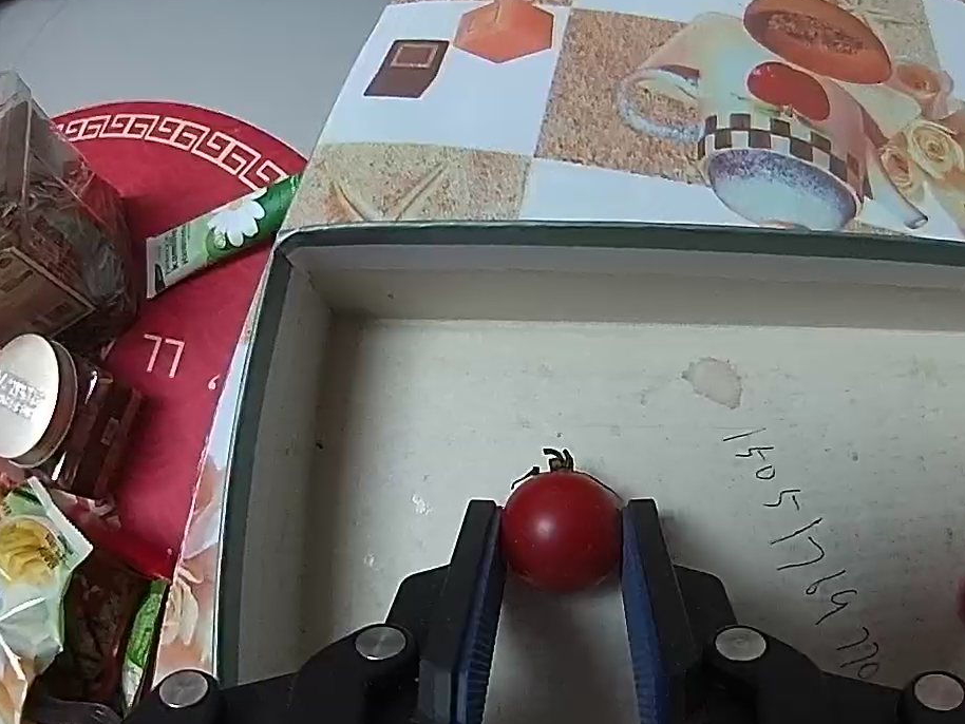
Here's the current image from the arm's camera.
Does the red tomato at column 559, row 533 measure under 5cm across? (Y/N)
Y
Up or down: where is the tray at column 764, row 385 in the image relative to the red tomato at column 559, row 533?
up
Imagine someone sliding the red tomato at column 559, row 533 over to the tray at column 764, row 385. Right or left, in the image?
right
